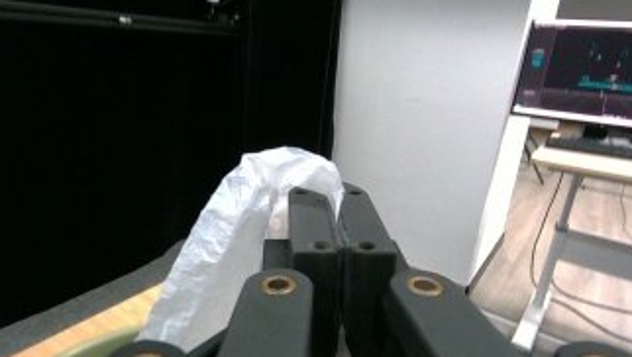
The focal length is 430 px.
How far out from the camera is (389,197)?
196.0 centimetres

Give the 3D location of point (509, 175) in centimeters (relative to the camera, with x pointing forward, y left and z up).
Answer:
(206.7, -90.6, 1.3)

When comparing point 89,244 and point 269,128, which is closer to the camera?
point 89,244

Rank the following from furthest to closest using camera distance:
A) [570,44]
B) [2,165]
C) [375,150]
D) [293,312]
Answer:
[375,150], [570,44], [2,165], [293,312]

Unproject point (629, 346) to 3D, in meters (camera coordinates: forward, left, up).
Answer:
(1.699, -1.204, -0.648)

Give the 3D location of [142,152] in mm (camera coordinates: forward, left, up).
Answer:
(1428, 595, 91)

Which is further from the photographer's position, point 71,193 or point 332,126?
point 332,126

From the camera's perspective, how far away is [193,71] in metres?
1.499

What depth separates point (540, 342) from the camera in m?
1.669

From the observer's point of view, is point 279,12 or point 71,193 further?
point 279,12

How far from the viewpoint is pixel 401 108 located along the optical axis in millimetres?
1842

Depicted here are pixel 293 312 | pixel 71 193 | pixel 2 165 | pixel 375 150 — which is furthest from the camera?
pixel 375 150

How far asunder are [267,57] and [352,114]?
0.490 metres

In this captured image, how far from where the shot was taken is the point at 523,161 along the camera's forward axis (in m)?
3.990

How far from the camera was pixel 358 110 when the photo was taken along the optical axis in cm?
192.3

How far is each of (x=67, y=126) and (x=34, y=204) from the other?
24.4cm

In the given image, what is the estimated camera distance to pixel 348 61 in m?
1.889

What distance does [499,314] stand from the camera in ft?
5.898

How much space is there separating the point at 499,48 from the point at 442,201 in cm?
64.0

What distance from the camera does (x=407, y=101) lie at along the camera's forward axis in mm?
1823

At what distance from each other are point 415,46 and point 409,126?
32.4 centimetres

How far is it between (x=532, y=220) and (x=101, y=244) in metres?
2.608

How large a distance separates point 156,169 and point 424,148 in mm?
1092
